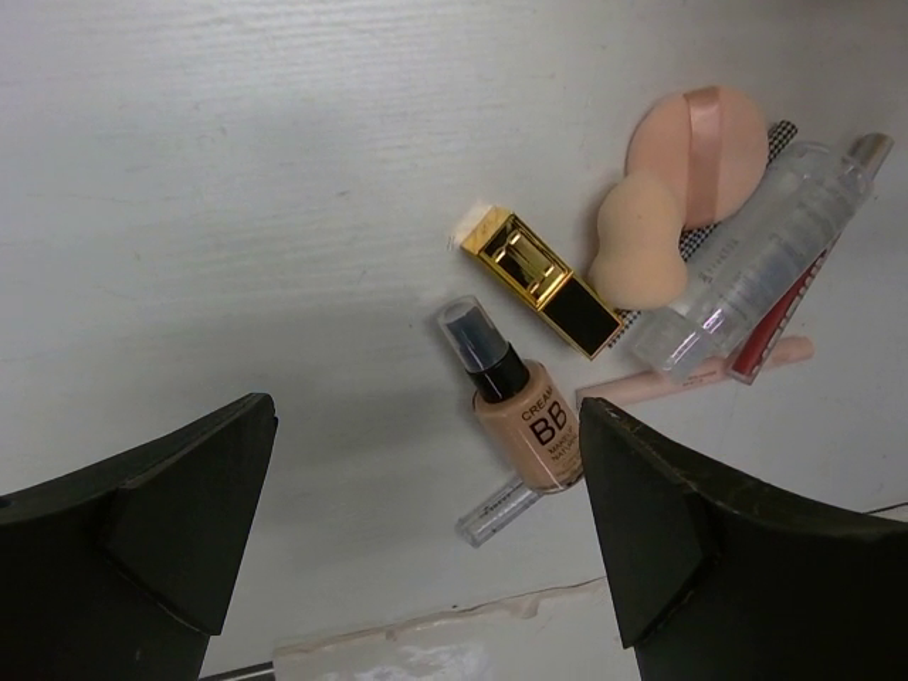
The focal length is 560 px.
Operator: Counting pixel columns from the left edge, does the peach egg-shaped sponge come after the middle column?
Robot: yes
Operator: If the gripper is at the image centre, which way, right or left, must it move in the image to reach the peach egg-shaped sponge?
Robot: right
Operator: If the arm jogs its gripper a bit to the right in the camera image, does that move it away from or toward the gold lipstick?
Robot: toward
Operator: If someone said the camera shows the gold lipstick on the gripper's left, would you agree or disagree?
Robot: disagree
